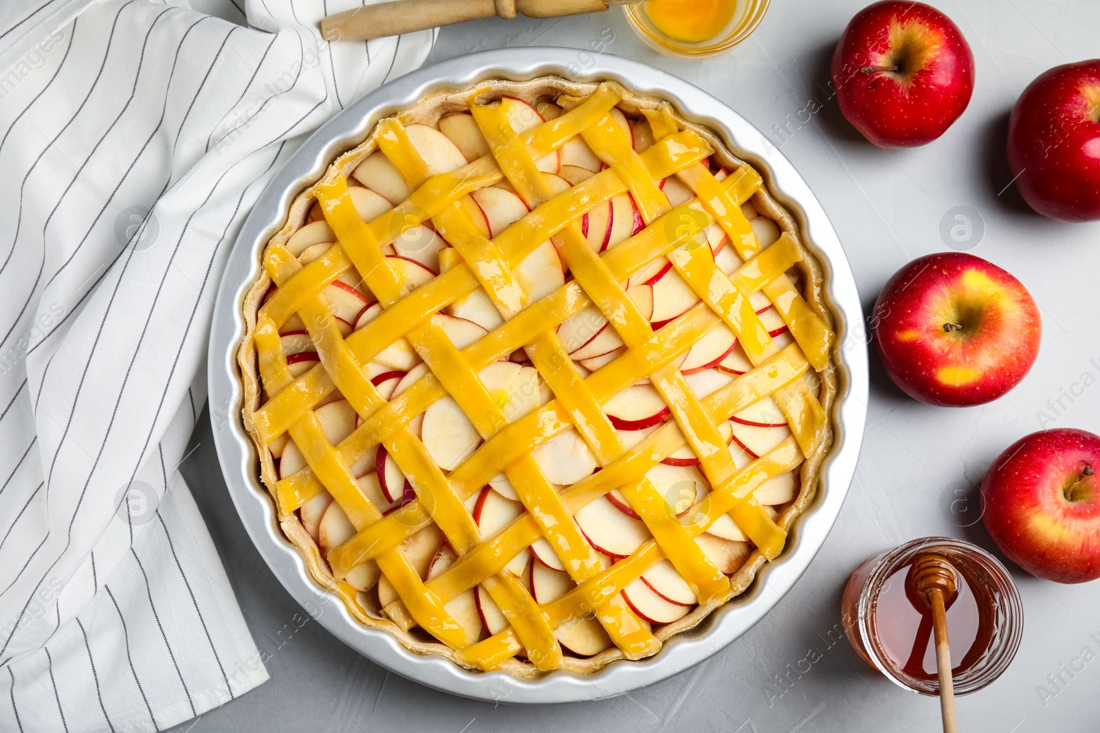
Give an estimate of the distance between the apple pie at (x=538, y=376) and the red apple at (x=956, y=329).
about 200 mm
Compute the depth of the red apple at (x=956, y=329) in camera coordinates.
about 452 mm
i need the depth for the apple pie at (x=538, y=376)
about 402 mm
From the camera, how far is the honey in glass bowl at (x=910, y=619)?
about 456 mm
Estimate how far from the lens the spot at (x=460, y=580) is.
about 402 mm
